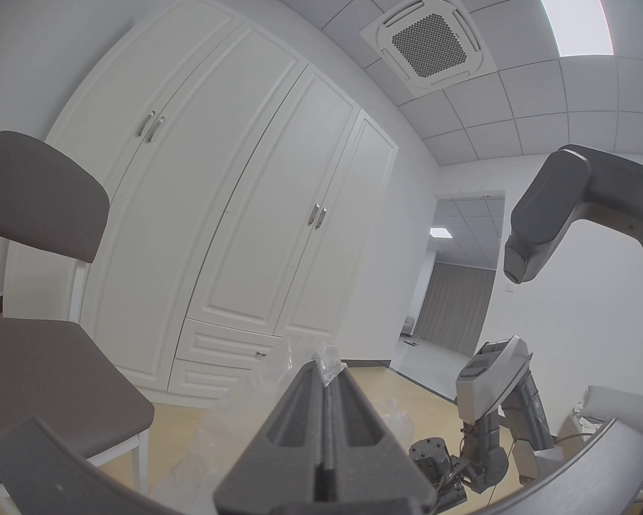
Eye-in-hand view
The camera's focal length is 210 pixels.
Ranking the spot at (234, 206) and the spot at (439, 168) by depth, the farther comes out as the spot at (439, 168).
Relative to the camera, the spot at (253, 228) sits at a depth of 84 centimetres.
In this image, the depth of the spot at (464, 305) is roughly 513 centimetres.
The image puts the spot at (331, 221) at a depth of 106 centimetres.
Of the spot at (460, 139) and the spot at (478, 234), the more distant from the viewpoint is the spot at (478, 234).
